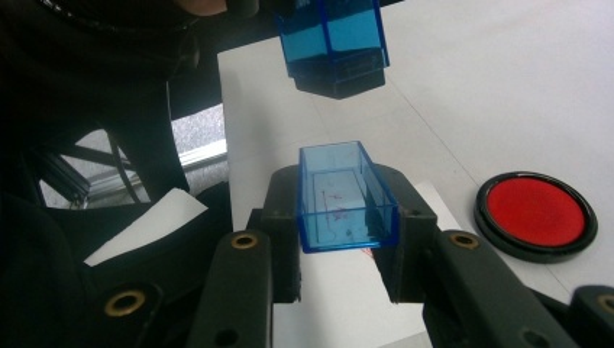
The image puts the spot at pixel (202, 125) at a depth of 56.8 in.
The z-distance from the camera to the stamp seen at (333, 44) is 3.8 in.
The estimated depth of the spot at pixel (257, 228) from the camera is 3.1 in.
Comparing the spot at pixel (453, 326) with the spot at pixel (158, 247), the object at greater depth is the spot at pixel (158, 247).
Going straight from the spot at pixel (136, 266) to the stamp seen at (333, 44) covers 10.0 in.
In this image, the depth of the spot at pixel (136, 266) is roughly 10.4 in.
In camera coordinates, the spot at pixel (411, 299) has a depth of 3.1 in.
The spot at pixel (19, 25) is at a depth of 10.5 in.
